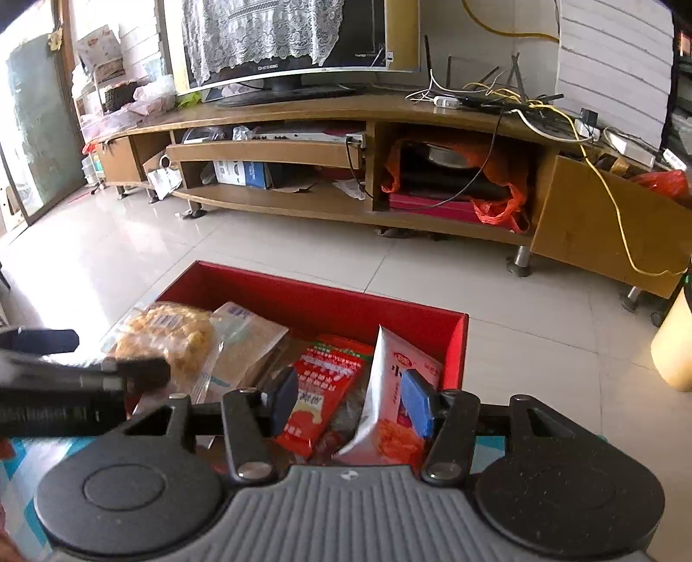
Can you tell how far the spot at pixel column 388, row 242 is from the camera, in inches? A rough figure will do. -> The spot at pixel column 388, row 242 has a depth from the camera of 35 in.
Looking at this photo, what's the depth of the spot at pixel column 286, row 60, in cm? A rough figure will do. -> The depth of the spot at pixel column 286, row 60 is 73 cm.
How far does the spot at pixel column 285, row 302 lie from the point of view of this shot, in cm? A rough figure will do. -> In this image, the depth of the spot at pixel column 285, row 302 is roughly 31 cm.
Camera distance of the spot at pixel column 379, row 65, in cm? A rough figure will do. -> Along the camera's viewing axis, the spot at pixel column 379, row 65 is 67 cm out.
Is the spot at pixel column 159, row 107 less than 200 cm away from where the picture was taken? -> Yes
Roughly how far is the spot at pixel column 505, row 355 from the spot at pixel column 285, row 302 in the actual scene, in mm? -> The estimated distance from the spot at pixel column 285, row 302 to the spot at pixel column 505, row 355 is 495 mm.
